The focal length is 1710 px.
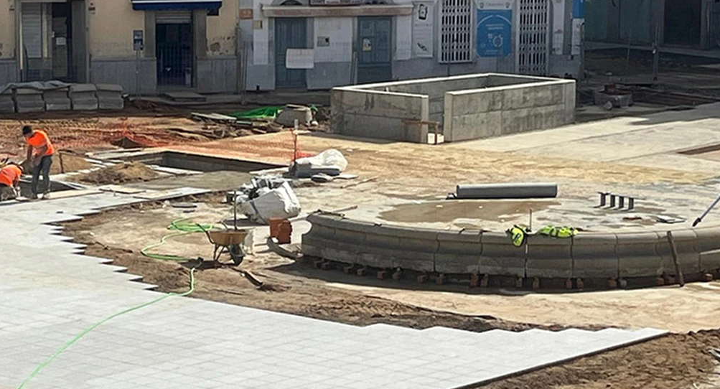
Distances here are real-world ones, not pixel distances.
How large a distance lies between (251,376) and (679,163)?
1955 centimetres

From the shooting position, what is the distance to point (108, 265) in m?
24.7

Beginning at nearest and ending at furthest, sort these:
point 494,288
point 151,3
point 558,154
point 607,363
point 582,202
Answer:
1. point 607,363
2. point 494,288
3. point 582,202
4. point 558,154
5. point 151,3

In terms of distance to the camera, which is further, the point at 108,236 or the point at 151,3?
the point at 151,3

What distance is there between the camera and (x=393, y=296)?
922 inches

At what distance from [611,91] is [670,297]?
988 inches

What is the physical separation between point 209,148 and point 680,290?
16007mm

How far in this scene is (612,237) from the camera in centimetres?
2394

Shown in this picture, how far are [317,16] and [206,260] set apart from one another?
25.9 metres

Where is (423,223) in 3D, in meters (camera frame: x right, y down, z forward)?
(0.97, 0.44, 26.04)

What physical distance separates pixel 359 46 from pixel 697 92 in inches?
397

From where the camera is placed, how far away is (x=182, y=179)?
3362cm

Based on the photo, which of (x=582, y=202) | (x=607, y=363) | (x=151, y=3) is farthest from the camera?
(x=151, y=3)

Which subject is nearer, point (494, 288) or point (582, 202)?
point (494, 288)

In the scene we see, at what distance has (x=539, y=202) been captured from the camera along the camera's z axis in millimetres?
28057

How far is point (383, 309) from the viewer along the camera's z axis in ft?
71.8

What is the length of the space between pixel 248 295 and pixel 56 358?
173 inches

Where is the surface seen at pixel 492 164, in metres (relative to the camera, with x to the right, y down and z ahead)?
(2.75, -0.62, 35.48)

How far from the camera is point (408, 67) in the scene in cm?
5198

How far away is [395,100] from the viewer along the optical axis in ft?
128

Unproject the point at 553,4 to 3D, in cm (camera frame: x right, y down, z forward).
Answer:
(618, -605, 5450)

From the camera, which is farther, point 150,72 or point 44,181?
point 150,72

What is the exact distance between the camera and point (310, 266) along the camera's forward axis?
83.4ft
